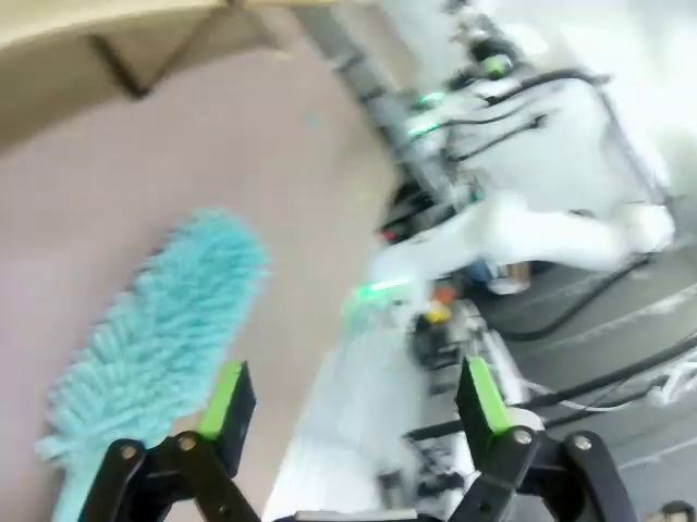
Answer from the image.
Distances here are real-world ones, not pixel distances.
The distance from the spot at (239, 53) to the spot at (276, 476) is 640 millimeters.
A straight line from the spot at (524, 377) to the spot at (597, 193) would be 1979 millimeters long.
Between the spot at (206, 225) and the spot at (98, 352), the distance is 190 millimeters.
